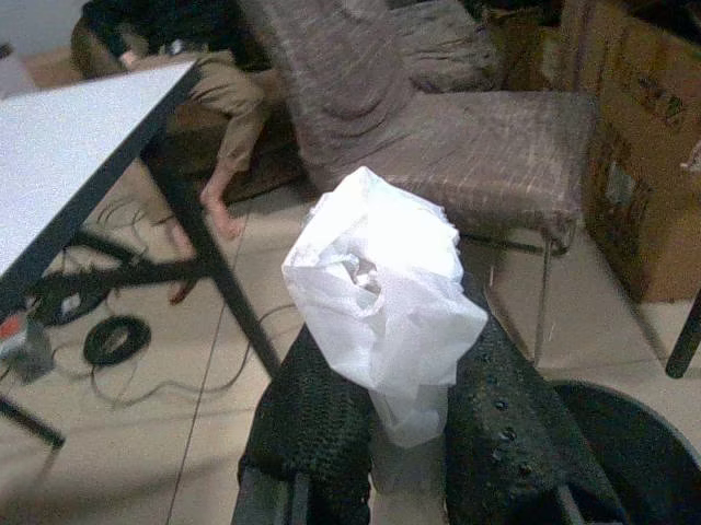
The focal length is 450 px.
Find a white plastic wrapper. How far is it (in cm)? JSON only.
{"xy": [374, 270], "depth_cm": 6.6}
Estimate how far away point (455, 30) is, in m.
1.194
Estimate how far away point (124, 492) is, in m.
0.837
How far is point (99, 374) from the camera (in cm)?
104.9
